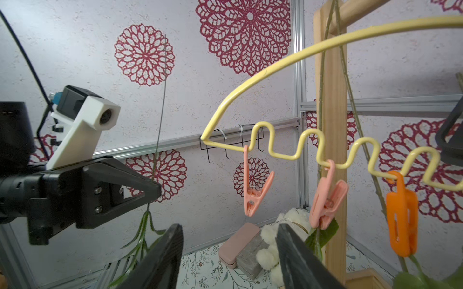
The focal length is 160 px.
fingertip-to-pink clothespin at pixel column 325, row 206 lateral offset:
Right 10.2 cm
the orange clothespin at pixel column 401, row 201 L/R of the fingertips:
Right
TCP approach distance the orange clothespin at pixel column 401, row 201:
5.2 cm
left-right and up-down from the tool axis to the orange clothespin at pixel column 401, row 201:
Right 16.1 cm; down 2.7 cm
